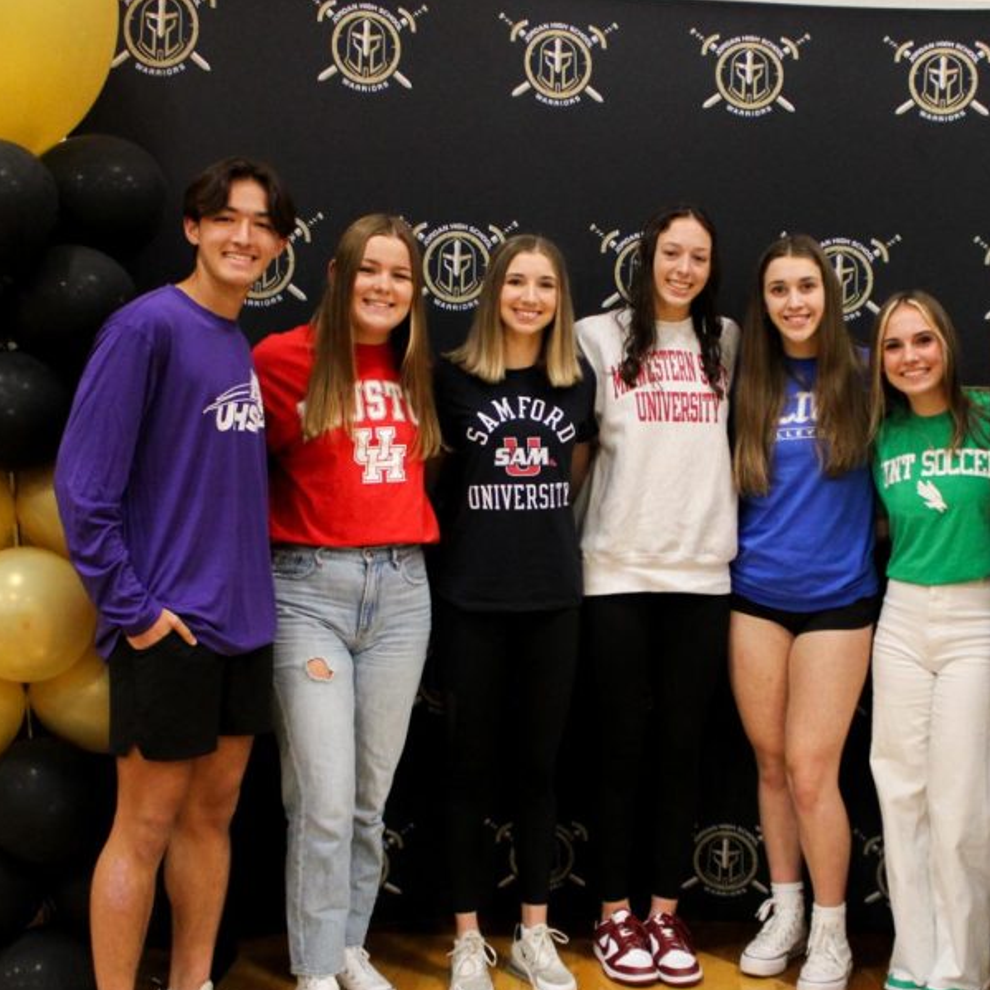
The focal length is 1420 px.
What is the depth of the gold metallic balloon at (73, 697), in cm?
265.4
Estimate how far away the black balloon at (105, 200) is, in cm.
265.2
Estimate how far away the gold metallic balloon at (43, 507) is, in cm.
264.1
